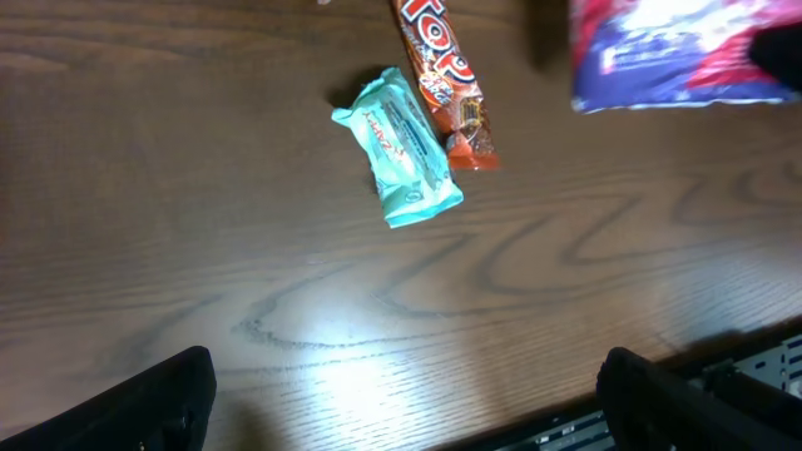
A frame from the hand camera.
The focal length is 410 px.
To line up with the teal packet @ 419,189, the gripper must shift right.
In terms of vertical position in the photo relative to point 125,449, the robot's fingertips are further up.
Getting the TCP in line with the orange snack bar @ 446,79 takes 1.4 inches to the right and 1.3 inches up.
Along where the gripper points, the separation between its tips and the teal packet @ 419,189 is 8.9 inches.
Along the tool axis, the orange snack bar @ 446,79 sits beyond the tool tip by 11.1 inches.
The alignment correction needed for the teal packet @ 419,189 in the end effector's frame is 0.5 inches to the right and 1.7 inches down.
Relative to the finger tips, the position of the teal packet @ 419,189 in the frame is higher.
